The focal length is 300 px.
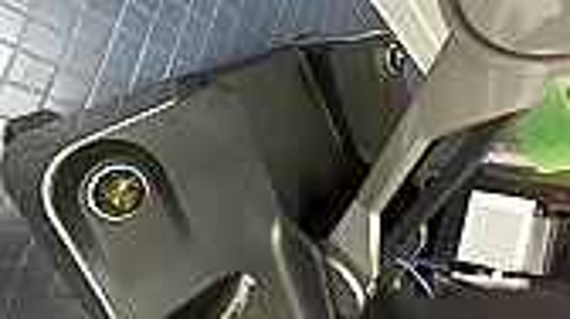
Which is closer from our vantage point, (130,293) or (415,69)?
(130,293)

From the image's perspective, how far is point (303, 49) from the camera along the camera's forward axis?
518mm

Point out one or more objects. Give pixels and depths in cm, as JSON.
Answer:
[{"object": "sponge", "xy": [547, 127], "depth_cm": 39.5}]

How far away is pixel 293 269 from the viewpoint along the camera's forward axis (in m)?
0.42

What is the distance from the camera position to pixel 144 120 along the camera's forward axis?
1.026 feet

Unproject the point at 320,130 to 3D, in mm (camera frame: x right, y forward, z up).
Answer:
(68, 520, 63)

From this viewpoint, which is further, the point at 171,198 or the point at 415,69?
the point at 415,69

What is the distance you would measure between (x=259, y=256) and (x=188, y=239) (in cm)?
10.2

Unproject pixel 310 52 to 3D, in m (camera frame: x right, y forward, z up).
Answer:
(0.050, 0.508, 0.192)

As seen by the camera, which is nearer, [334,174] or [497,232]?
[334,174]

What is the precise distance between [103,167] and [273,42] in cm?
59.3

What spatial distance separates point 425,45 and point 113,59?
1.09 m

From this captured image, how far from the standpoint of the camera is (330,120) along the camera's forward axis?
0.53 m

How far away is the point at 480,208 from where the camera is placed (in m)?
1.24

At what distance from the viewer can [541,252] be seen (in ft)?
3.61

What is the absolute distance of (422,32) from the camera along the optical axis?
3.611ft

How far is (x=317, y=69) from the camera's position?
51.1 cm

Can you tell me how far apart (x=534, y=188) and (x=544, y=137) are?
0.95 m
